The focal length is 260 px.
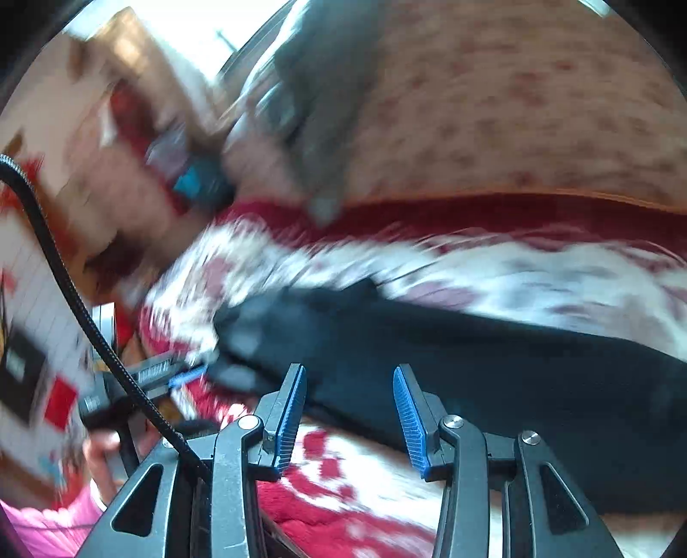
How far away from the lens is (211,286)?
0.543 meters

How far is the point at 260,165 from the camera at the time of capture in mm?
659

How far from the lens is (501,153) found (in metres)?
0.282

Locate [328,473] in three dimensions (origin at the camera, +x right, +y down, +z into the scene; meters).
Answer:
(-0.014, 0.142, 0.191)

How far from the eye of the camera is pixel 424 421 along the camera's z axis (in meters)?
0.077

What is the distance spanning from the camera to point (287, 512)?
7.31 inches

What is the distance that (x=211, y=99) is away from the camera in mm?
676

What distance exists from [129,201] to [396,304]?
1.673 metres

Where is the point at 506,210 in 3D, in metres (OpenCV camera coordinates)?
(0.222, -0.130, 0.303)

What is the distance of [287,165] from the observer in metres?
0.559

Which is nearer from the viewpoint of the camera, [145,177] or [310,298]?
[310,298]

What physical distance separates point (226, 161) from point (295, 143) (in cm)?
44.0

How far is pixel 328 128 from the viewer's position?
1.367 ft

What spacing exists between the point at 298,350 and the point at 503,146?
38.1 cm

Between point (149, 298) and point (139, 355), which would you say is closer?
point (149, 298)

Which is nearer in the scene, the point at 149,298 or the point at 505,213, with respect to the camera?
the point at 505,213

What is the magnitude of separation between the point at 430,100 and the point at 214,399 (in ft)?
1.864

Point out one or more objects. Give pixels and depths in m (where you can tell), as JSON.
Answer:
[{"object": "pants", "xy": [493, 368], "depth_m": 0.160}, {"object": "pink sleeve", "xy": [47, 523]}, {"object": "black cable", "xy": [77, 309]}]
